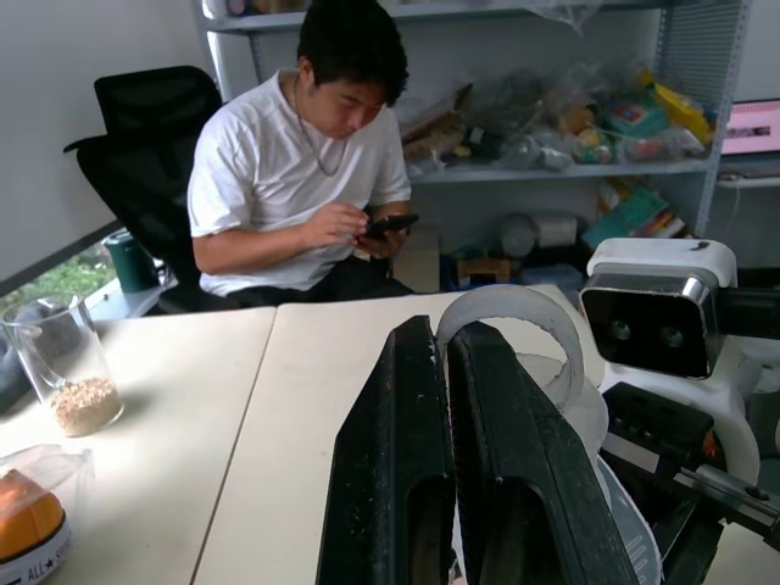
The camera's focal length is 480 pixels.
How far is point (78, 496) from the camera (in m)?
0.364
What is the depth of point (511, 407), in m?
0.068
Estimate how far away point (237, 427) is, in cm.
44.1
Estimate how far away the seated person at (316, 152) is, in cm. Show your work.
True span ≈ 46.4 cm
Edge pixels: (194, 155), (402, 150)
Span in pixels = √((402 − 194)² + (155 − 150)²) = 208 px
Distance = focal length × true span / span in pixels = 480 × 46.4 / 208 = 107.1 cm
